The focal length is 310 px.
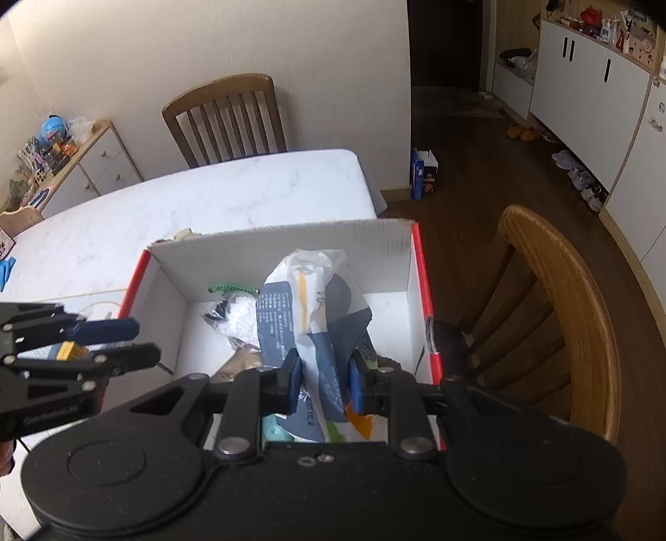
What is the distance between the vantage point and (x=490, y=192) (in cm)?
149.9

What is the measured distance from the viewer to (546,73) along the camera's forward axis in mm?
1330

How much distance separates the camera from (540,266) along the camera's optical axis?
0.357m

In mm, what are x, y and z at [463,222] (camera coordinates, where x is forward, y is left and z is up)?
(1387, -663, 302)

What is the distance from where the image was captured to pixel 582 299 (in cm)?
27.9

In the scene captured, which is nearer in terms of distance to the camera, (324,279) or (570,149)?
(324,279)

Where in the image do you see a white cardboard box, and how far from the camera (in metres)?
(291, 241), 0.290 metres

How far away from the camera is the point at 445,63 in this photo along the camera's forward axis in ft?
6.821

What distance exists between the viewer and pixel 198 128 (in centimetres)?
107.0

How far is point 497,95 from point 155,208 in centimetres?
288.5

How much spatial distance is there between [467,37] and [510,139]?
1.100 m

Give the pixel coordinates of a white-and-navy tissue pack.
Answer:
[308, 308]

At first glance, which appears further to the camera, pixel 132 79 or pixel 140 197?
pixel 132 79

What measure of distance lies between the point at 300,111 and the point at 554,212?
1.439 meters

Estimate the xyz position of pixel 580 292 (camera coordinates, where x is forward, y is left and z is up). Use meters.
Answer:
(0.283, -0.308, -0.010)

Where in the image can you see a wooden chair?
[554,291]

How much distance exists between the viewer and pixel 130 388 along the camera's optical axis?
24.6 centimetres

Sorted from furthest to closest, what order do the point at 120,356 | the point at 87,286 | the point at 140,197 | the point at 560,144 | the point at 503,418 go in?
the point at 560,144 > the point at 140,197 > the point at 87,286 > the point at 120,356 > the point at 503,418

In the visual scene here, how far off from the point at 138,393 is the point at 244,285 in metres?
0.169

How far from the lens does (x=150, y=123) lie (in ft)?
3.479
